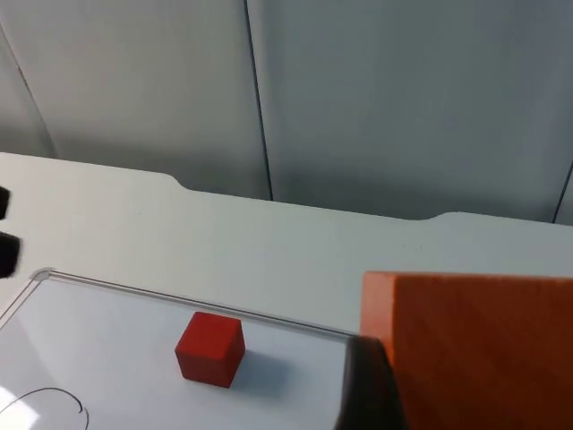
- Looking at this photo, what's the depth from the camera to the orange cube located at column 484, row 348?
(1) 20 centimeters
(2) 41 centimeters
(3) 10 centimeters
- (3)
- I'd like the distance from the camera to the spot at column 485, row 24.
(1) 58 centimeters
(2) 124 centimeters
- (1)
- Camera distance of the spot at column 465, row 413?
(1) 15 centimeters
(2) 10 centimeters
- (2)
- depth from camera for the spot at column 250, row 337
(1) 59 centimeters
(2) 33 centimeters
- (1)
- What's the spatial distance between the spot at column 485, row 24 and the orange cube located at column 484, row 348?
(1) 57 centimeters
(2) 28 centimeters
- (1)
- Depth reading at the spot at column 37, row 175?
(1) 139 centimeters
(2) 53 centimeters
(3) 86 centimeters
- (3)
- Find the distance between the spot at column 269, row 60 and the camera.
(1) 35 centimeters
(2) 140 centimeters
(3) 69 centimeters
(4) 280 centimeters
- (3)
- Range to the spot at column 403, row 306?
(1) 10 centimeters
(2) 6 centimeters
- (1)
